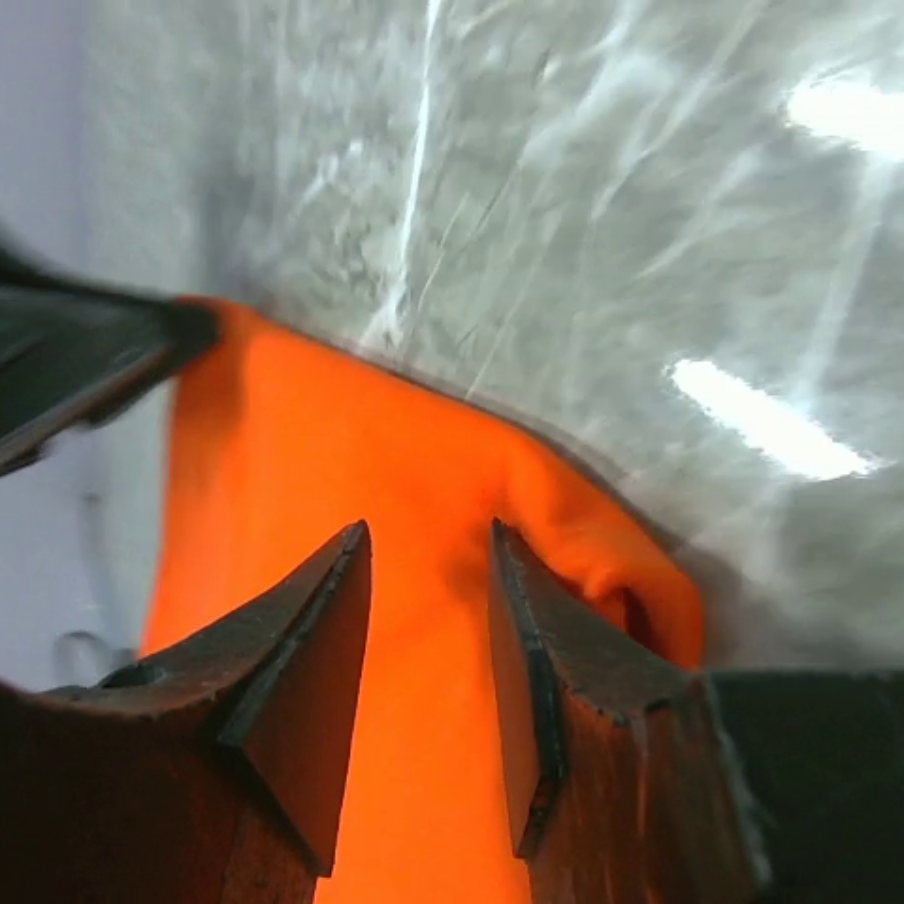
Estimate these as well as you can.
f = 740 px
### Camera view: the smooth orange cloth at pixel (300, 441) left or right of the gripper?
Easy: left.

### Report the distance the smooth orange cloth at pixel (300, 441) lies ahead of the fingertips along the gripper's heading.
6.2 cm or so.

